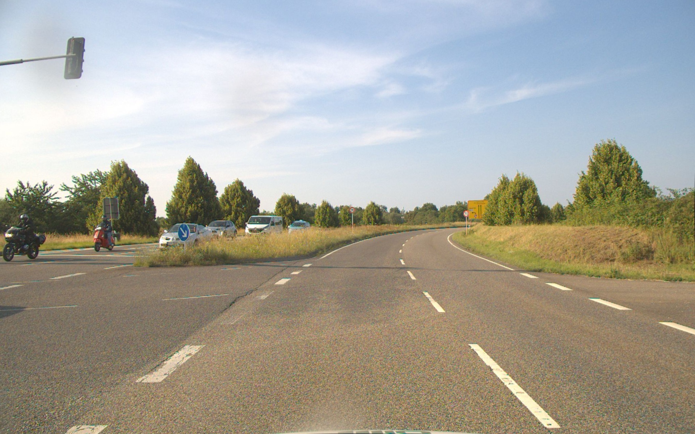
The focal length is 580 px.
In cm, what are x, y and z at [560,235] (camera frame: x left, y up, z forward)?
(-937, -93, 2640)

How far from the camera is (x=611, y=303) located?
465 inches

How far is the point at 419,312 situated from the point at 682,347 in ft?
13.3

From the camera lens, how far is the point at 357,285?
48.1ft

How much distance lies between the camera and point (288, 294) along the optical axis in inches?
499

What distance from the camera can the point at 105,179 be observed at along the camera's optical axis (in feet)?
234

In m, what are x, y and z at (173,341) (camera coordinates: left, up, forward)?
(2.32, -1.59, 7.58)

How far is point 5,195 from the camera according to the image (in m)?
65.1

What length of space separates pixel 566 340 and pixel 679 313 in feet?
13.1

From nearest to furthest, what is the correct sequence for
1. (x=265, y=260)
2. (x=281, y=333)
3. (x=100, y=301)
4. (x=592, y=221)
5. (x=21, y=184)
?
(x=281, y=333) < (x=100, y=301) < (x=265, y=260) < (x=592, y=221) < (x=21, y=184)

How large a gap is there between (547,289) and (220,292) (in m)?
7.75

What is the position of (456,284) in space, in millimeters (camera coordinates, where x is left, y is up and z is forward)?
(-2650, -1737, 14991)

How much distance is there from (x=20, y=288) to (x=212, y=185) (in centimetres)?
6413

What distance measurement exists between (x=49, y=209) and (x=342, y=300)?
6618 cm

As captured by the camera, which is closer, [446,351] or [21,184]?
[446,351]

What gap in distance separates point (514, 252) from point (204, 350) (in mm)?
22181

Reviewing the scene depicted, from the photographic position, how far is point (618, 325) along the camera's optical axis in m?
9.23

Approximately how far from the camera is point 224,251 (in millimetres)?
21046

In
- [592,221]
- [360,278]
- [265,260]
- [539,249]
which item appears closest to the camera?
[360,278]

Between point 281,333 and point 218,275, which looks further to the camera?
point 218,275

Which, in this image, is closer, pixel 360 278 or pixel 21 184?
pixel 360 278

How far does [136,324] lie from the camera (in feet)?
28.5

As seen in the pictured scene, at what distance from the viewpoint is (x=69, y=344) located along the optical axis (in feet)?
24.1
